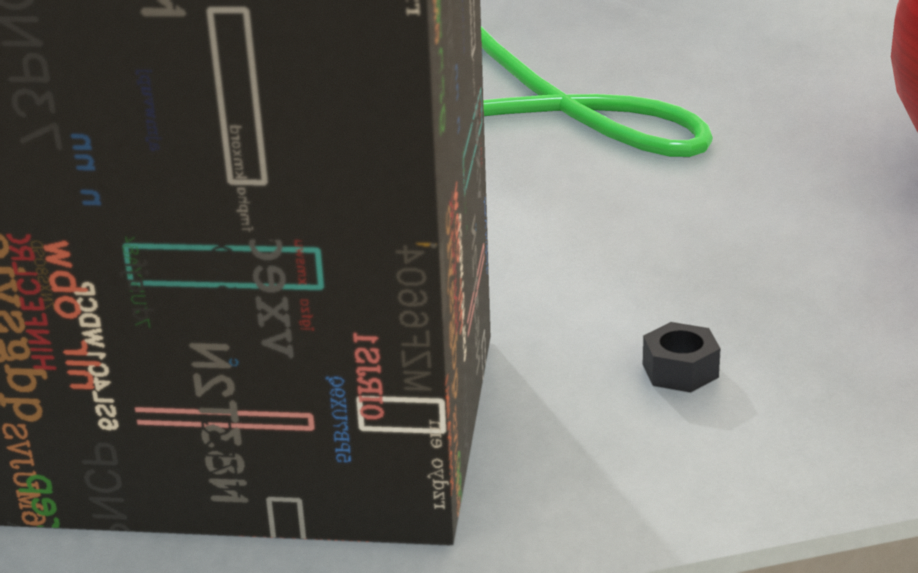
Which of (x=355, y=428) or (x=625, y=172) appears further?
(x=625, y=172)

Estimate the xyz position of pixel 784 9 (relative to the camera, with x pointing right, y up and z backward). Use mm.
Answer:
(95, 81, -463)

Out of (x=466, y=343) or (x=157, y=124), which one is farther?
(x=466, y=343)

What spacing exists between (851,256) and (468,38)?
0.116 meters

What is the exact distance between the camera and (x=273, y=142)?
222 millimetres

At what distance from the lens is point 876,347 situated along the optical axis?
303 millimetres

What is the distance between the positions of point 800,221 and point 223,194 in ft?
0.535

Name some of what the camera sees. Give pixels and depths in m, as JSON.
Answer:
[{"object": "nut", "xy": [680, 357], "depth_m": 0.290}]

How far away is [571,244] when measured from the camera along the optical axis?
0.343 m

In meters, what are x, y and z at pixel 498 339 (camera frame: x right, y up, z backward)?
(0.008, -0.010, -0.311)

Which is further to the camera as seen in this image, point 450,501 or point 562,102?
point 562,102

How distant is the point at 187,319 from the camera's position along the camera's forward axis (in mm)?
239

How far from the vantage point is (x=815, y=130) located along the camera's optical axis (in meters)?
0.389

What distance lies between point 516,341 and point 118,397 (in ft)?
0.294

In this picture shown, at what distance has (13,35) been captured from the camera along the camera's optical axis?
219 mm

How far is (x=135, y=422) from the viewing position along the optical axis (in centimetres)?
25.0

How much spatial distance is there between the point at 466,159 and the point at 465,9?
2.4 cm

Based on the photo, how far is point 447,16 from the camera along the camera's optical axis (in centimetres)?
23.1
